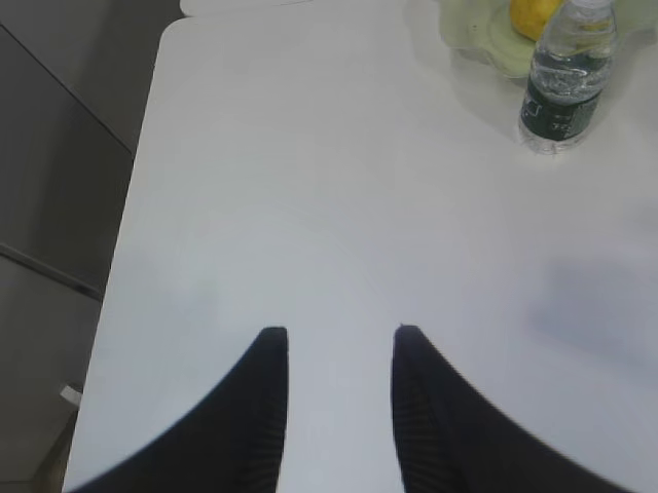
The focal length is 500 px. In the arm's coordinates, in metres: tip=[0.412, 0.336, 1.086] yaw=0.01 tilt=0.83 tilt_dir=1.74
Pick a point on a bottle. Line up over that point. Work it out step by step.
Bottle: at (569, 76)
Going straight down, the gripper lands at: (400, 443)
Offset right in the image ≈ 0.147 m
Offset up in the image ≈ 0.259 m
Image right, in the arm's axes = (cos(yaw), sin(yaw)) = (cos(0.01), sin(0.01)) = (1.000, 0.010)
Image up, in the arm's axes = (-sin(yaw), cos(yaw)) = (-0.010, 1.000)
Move = offset right × image right + offset up × image up = 0.147 × (1.000, 0.010) + 0.259 × (-0.010, 1.000) = (0.144, 0.260) m
New position = tip + move = (0.412, 0.336) + (0.144, 0.260) = (0.556, 0.596) m
Distance to move = √(0.144² + 0.260²) = 0.297 m
Lined up already (within 0.02 m)? 0.297 ≥ 0.02, so no
